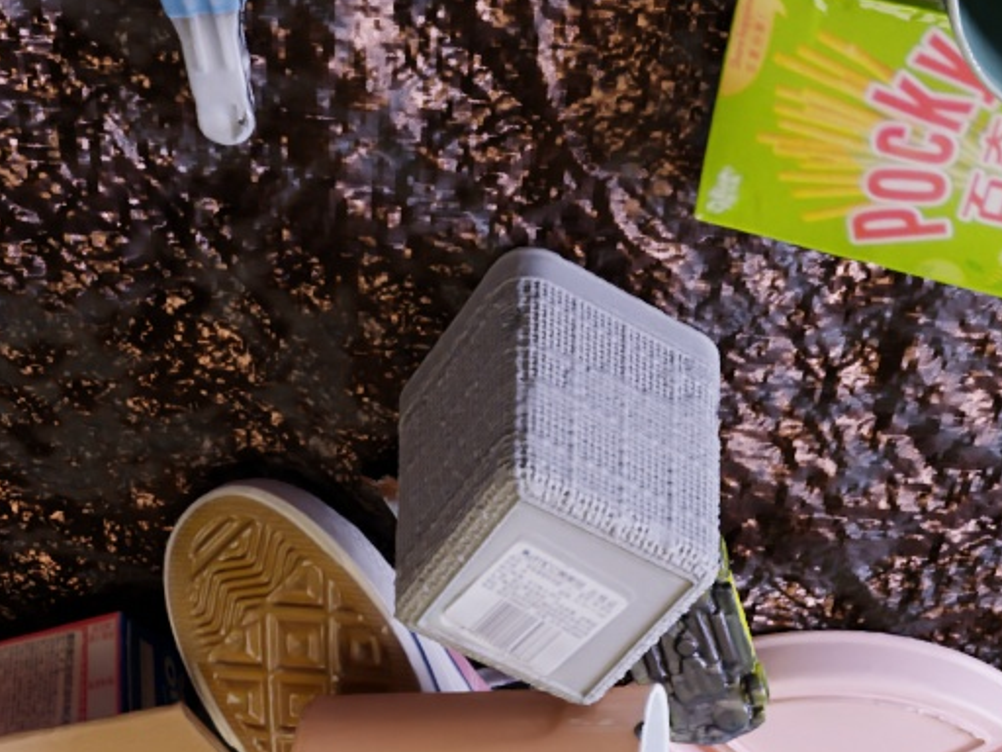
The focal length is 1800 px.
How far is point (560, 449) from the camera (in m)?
0.55
